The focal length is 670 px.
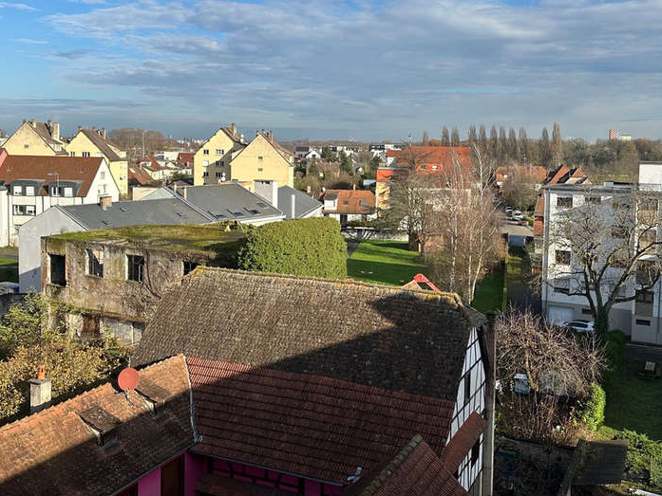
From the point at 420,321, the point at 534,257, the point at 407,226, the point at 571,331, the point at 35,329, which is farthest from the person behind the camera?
the point at 407,226

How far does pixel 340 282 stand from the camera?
1757cm

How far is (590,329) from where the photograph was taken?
34485mm

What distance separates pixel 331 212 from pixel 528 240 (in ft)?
80.8

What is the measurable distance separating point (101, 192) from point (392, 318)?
55032mm

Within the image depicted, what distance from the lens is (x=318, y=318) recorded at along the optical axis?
1693 centimetres

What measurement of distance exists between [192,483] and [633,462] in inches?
568

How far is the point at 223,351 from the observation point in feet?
56.3

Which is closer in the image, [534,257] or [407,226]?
[534,257]

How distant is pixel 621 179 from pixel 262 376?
39614 millimetres

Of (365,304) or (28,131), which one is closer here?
(365,304)

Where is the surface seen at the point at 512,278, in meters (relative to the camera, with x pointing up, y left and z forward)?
(-2.29, -13.76, 50.49)

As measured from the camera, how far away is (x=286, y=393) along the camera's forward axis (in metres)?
15.8

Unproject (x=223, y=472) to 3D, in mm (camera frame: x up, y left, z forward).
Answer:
(-5005, 2377, 15588)

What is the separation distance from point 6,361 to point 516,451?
15.5 m

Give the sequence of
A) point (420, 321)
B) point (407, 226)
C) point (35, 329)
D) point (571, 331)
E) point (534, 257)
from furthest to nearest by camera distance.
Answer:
point (407, 226) → point (534, 257) → point (571, 331) → point (35, 329) → point (420, 321)

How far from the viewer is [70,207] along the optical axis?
38638 millimetres

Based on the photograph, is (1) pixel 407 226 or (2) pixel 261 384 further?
(1) pixel 407 226

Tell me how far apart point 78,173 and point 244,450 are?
54.6 meters

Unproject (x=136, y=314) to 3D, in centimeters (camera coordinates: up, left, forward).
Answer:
(-250, 741, 2637)

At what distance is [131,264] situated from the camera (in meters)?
26.5

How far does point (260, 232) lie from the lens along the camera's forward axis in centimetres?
2442

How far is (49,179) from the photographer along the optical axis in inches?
2499
